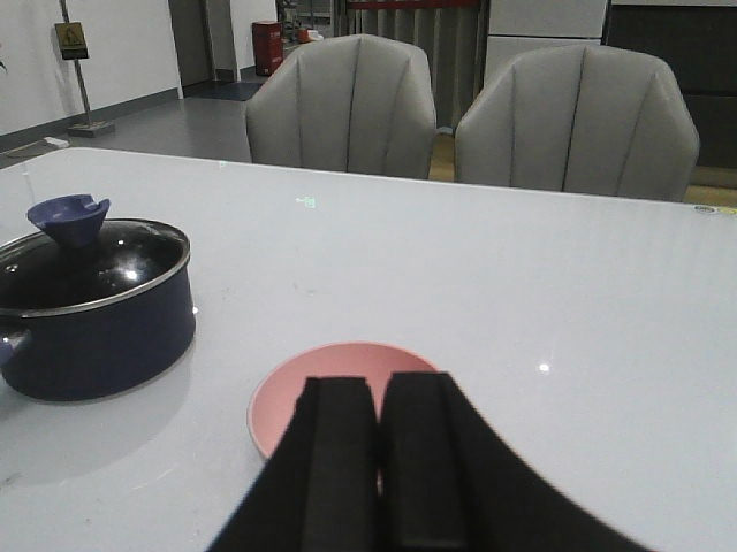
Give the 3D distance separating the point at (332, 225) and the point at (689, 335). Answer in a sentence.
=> distance from the point at (332, 225) to the point at (689, 335) is roughly 43.8 cm
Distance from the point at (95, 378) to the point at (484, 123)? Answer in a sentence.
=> Taking depth into account, the point at (484, 123) and the point at (95, 378) are 99.6 cm apart.
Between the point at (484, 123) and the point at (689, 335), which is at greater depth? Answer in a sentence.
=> Checking the point at (484, 123) against the point at (689, 335), the farther from the camera turns out to be the point at (484, 123).
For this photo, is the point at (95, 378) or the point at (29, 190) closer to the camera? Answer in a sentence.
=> Checking the point at (95, 378) against the point at (29, 190), the one with less depth is the point at (95, 378).
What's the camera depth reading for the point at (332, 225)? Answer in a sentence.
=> From where the picture was taken, the point at (332, 225) is about 77.2 cm away.
